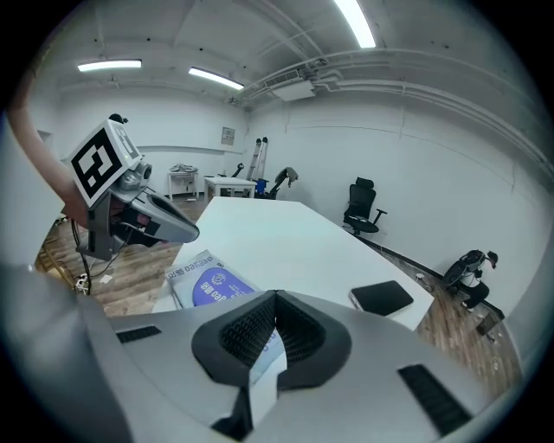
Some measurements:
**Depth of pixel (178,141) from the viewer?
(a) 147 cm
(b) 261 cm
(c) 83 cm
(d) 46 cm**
b

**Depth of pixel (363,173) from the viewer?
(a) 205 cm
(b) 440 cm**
a

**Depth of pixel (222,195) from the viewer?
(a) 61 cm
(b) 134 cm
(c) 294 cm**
c

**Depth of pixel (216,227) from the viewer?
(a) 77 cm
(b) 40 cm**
b

